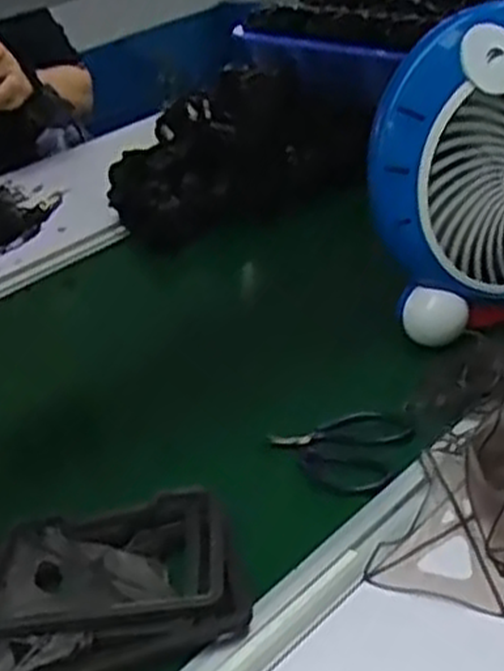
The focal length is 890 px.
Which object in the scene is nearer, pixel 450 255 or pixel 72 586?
pixel 72 586

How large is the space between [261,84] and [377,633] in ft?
2.502

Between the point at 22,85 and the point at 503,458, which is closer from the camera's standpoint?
the point at 503,458

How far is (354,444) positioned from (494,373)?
0.371 feet

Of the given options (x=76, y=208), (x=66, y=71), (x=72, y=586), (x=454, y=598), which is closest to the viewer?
(x=454, y=598)

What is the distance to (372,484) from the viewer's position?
1.938 feet

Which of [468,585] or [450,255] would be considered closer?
[468,585]

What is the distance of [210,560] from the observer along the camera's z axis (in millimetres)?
534

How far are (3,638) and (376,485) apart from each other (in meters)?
0.250

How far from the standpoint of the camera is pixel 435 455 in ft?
1.948

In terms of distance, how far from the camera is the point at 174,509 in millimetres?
574

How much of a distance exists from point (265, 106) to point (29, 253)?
331mm

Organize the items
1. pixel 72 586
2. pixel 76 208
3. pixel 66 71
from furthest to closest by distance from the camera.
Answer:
1. pixel 66 71
2. pixel 76 208
3. pixel 72 586

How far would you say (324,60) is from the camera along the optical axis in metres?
1.140

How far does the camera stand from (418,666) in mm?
475

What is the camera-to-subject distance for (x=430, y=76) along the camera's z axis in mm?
654

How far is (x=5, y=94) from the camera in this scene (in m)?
1.102

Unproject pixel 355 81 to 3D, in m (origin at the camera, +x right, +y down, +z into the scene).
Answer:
(0.128, -0.311, 1.101)

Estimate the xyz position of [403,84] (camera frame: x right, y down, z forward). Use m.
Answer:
(0.114, -0.186, 0.664)

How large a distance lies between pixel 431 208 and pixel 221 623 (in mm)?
341

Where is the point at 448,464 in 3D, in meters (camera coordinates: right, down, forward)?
(0.132, 0.087, 0.585)

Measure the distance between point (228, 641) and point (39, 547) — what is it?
0.477ft

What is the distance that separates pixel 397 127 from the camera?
0.655 m
